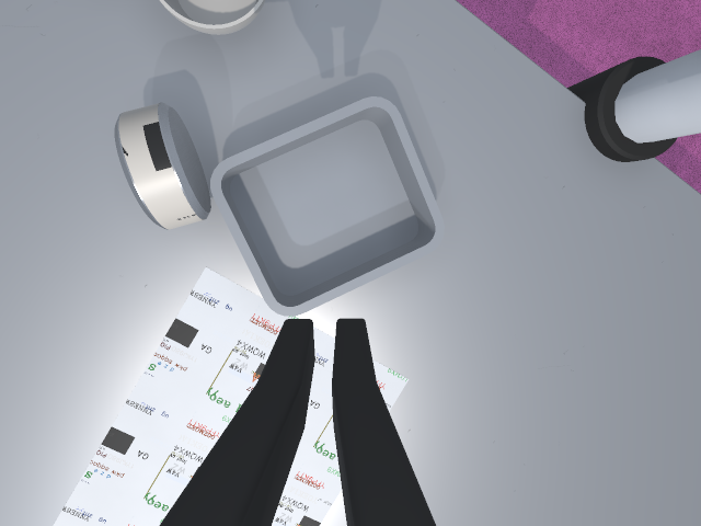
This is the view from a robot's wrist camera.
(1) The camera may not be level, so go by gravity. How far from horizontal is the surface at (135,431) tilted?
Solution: 0 deg
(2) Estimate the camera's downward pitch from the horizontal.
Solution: 80 deg
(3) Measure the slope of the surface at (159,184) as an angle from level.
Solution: 21 deg
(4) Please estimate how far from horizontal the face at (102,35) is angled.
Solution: 0 deg
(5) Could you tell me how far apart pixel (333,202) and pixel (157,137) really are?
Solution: 14.8 centimetres
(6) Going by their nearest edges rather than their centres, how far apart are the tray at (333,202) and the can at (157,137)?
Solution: 0.7 centimetres
